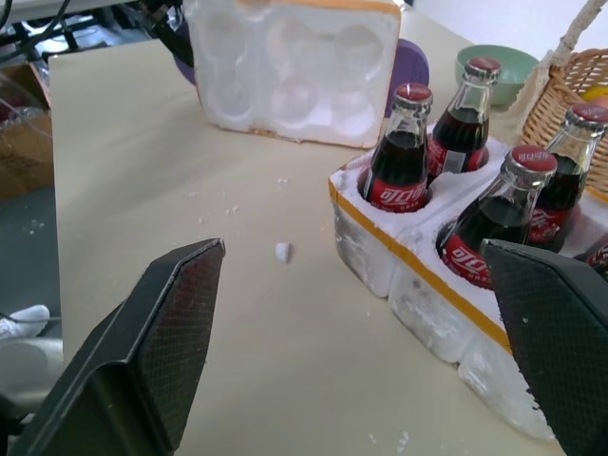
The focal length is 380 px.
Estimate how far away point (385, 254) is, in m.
0.297
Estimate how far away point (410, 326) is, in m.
0.319
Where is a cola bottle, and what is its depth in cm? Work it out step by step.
Position in the image: (499, 214)
Edge pixels: (456, 272), (545, 151)
Apparent span = √((545 − 456)² + (272 − 151)²) = 150 px
True span ≈ 9.6 cm
Depth = focal length × true span ÷ apparent span = 380 × 9.6 ÷ 150 = 24.3 cm
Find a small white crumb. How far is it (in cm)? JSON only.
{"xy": [283, 249], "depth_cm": 40.6}
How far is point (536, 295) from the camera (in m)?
0.077
